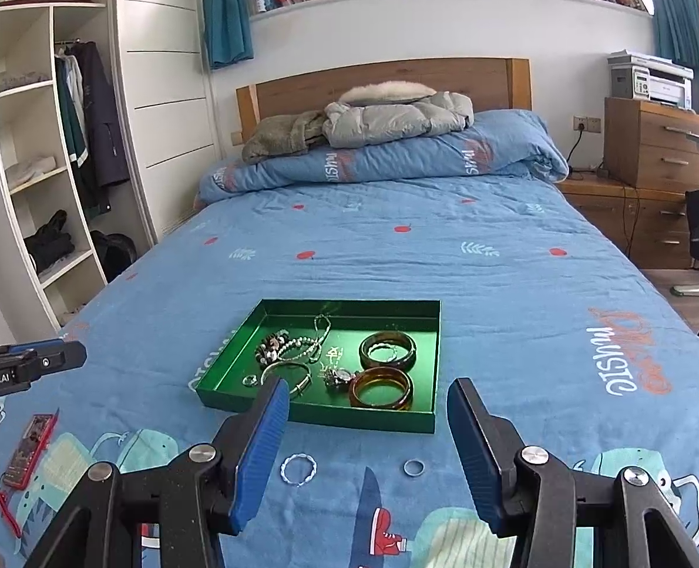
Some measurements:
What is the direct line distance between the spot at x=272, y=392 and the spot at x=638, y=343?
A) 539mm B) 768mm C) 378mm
A)
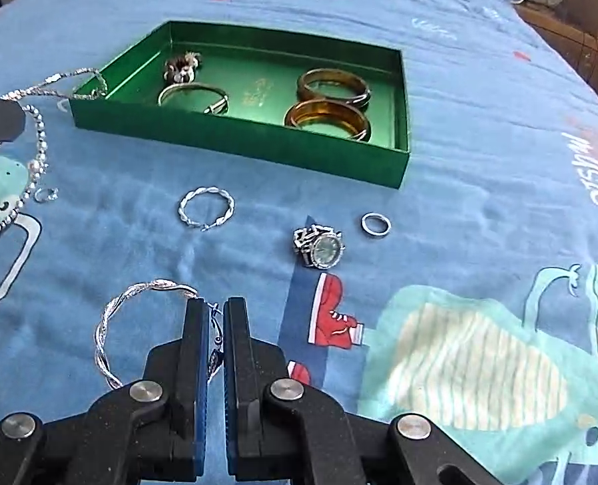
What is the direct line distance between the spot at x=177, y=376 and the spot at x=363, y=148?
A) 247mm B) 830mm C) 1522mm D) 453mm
A)
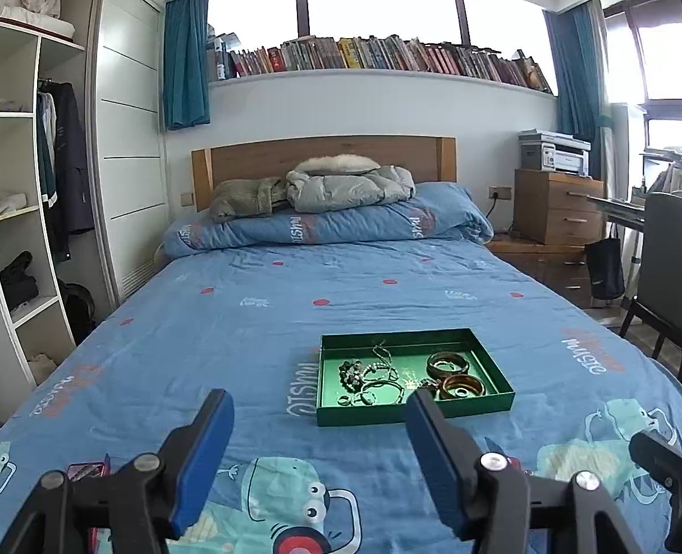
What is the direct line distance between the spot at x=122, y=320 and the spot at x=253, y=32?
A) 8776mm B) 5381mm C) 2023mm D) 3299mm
C)
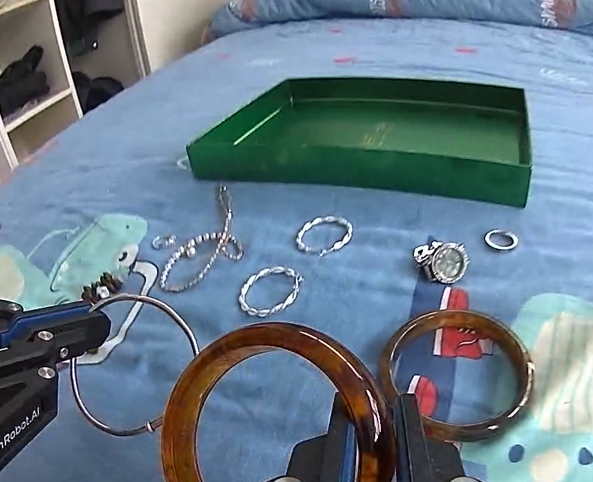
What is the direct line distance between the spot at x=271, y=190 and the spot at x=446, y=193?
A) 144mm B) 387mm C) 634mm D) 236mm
A)
